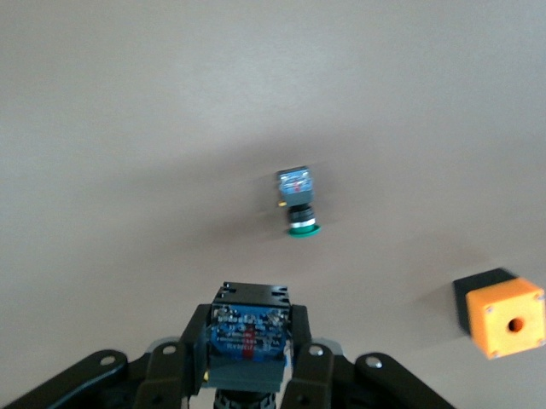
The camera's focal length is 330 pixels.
camera-to-surface at [152, 269] distance: 41 cm
camera-to-surface at [525, 31] distance: 37 cm
measured depth of the surface at [380, 249]: 42 cm
est. distance the surface at [209, 182] to the surface at [89, 238]: 16 cm
3D dist the surface at [488, 32] to the surface at [380, 249]: 28 cm
depth to the surface at [209, 182]: 39 cm
depth reading for the surface at [447, 149]: 39 cm
